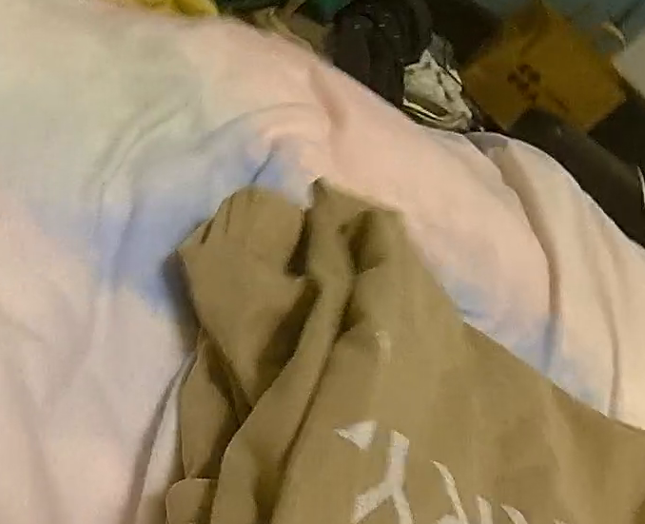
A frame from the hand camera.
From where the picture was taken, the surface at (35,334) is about 19.6cm away.
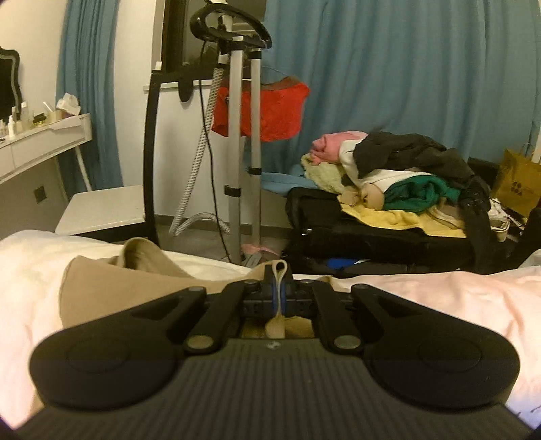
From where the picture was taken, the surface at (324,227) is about 72.9cm away.
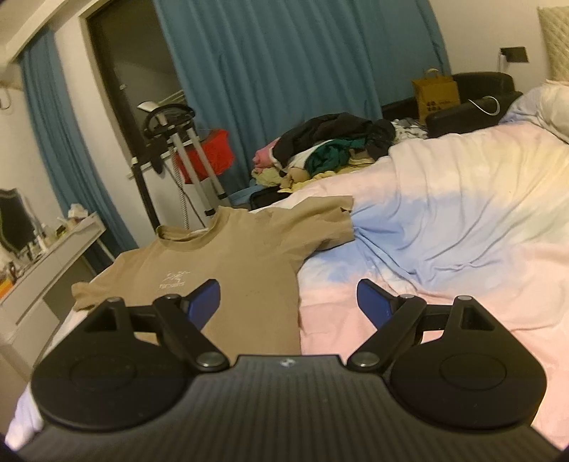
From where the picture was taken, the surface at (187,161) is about 107.5cm away.
